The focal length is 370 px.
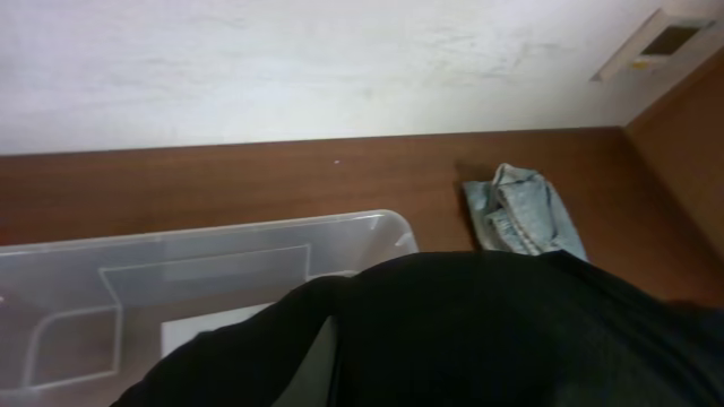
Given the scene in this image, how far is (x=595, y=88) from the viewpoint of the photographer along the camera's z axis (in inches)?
26.12

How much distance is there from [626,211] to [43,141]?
3.012 feet

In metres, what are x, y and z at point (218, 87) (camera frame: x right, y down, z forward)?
(-0.180, -0.146, 0.456)

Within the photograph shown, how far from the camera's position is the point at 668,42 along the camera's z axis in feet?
1.93

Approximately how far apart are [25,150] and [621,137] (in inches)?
41.24

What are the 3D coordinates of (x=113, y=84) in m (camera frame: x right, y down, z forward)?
(-0.285, -0.137, 0.415)

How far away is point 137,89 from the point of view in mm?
428

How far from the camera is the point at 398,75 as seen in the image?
0.52 meters

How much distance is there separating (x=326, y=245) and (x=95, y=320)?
25.6 cm

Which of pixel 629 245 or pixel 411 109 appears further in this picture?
pixel 629 245

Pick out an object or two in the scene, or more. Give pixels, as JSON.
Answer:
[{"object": "white label", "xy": [190, 329]}]

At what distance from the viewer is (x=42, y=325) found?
0.37 metres

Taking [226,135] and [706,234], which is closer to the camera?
[226,135]

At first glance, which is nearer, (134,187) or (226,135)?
(134,187)

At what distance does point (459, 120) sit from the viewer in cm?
64.4

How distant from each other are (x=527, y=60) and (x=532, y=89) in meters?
0.08

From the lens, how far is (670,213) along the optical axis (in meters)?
0.70

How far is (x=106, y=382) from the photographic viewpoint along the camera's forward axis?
36.0 centimetres
